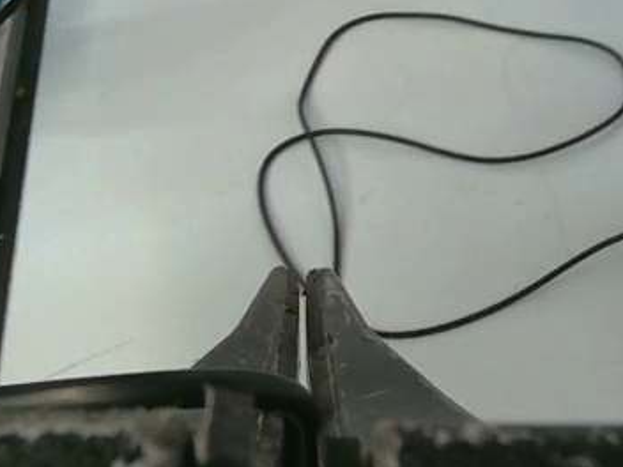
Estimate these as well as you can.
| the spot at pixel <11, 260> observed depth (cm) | 44 |
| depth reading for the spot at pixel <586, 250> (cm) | 41 |
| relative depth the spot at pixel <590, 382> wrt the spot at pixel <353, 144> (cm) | -8 |
